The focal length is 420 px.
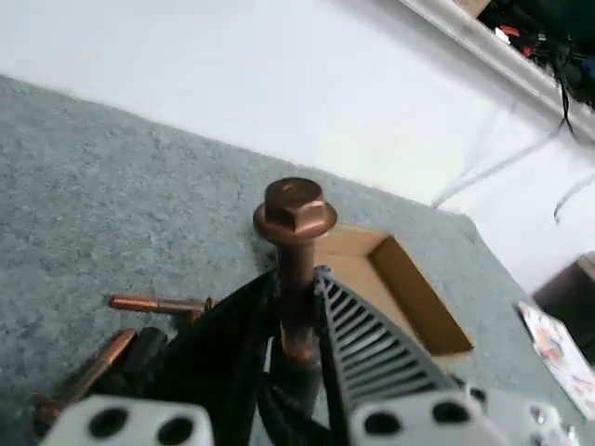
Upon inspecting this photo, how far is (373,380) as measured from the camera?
3.43 inches

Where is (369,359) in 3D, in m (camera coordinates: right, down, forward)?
(0.016, 0.030, 0.093)

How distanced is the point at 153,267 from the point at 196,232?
6.2cm

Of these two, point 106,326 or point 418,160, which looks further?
point 418,160

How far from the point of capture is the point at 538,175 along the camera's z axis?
0.846 m

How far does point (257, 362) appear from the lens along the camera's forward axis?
10.2 cm

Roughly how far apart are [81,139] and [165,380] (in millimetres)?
348

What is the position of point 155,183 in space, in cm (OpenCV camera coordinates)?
(-12.9, -3.8, 38.6)

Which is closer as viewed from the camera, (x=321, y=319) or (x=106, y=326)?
(x=321, y=319)

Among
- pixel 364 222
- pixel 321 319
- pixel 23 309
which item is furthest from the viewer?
pixel 364 222

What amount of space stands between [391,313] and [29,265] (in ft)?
1.045

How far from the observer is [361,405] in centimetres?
7.9

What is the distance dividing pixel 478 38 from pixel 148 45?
0.398m

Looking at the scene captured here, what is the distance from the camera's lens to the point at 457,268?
1.985ft

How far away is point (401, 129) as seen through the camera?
2.052 ft

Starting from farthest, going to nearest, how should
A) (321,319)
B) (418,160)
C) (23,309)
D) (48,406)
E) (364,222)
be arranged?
(418,160), (364,222), (23,309), (48,406), (321,319)

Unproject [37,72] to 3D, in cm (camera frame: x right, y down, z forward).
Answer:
(-24.5, -14.4, 39.8)

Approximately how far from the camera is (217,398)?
3.37 inches

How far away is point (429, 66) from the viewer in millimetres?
565

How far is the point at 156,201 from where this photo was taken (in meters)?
0.370

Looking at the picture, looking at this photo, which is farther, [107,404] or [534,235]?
[534,235]

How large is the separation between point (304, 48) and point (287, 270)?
0.421 metres

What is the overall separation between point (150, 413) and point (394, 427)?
0.043m
